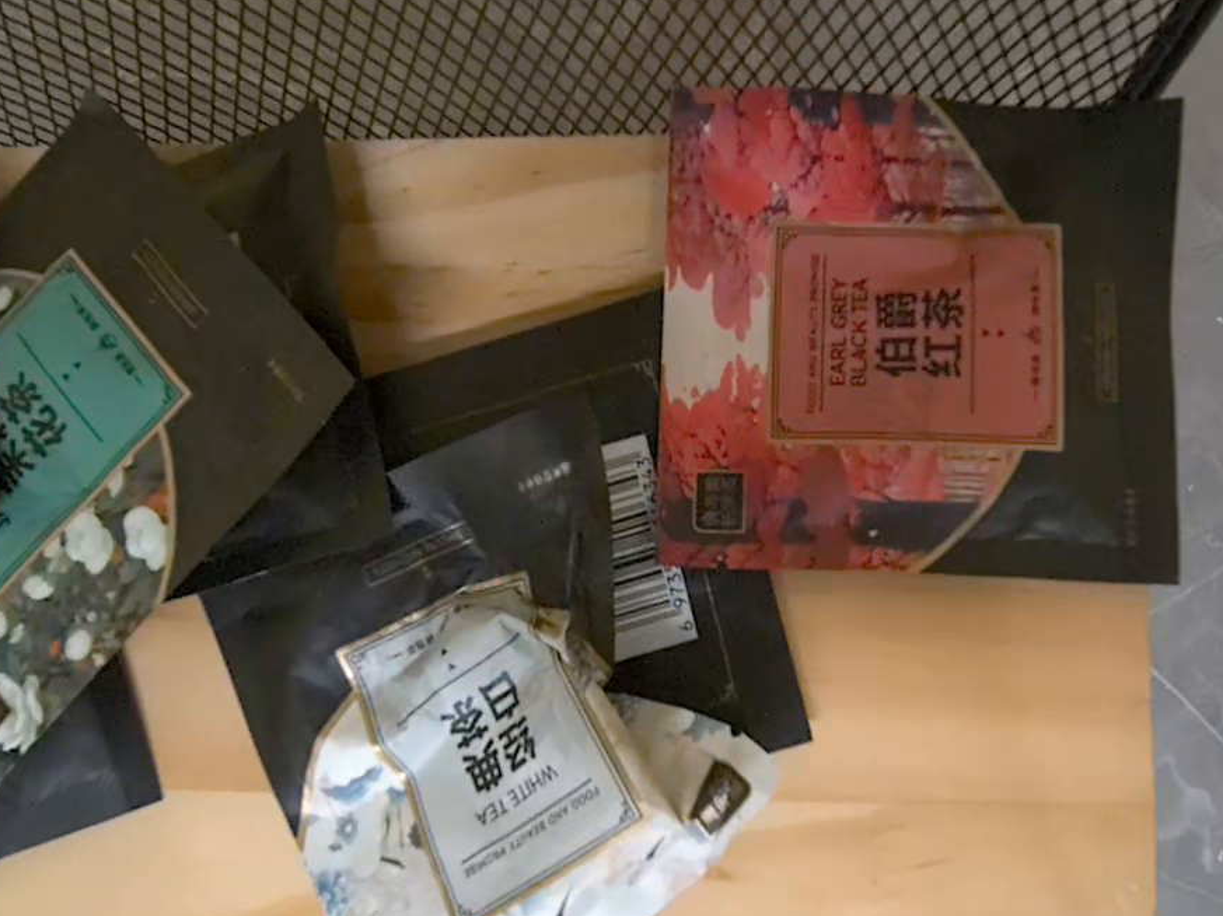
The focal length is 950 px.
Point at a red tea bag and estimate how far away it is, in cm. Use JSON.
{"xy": [907, 353], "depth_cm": 16.8}
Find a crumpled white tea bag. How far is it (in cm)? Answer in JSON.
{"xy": [516, 780], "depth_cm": 15.5}
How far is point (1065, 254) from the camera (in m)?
0.17
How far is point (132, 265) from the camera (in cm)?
16.7
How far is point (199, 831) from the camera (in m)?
0.17
